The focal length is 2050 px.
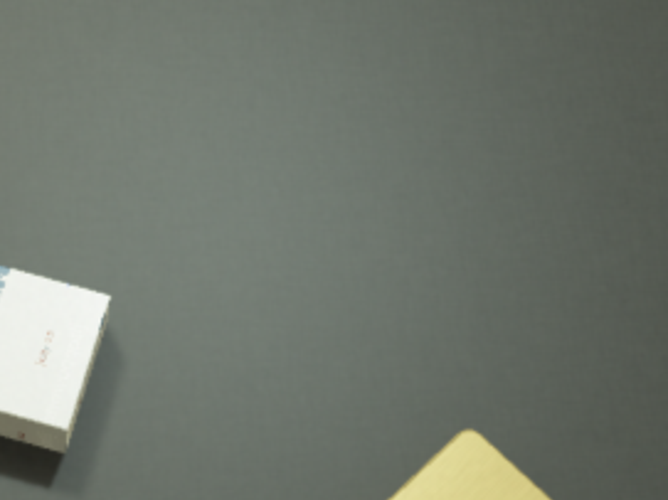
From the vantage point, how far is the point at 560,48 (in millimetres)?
1322

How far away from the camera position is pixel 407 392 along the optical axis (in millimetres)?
1184

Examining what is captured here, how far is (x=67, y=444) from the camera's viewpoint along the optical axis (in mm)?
1134

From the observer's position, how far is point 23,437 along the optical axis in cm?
112.6

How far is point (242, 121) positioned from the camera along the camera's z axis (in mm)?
1257
